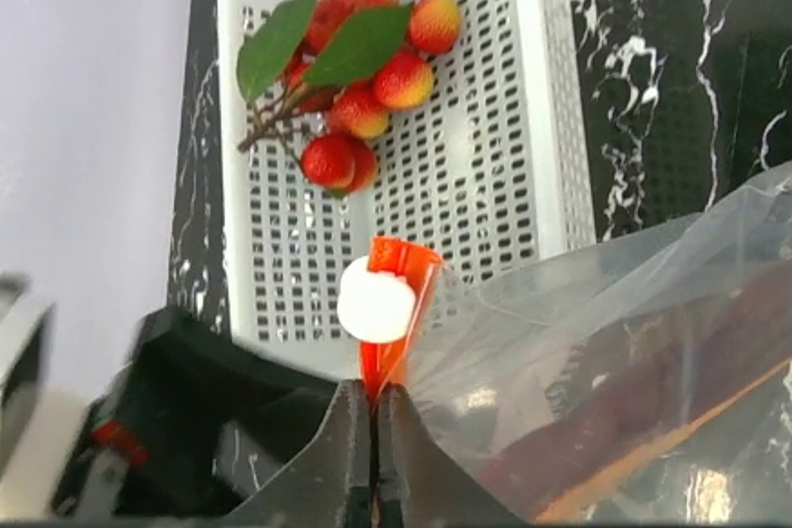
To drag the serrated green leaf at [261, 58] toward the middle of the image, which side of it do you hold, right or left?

Right.

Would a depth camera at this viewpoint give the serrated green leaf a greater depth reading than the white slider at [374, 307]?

Yes.

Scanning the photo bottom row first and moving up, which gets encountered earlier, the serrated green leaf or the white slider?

The white slider.

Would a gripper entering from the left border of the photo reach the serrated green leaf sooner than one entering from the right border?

Yes.

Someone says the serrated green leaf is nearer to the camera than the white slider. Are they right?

No.

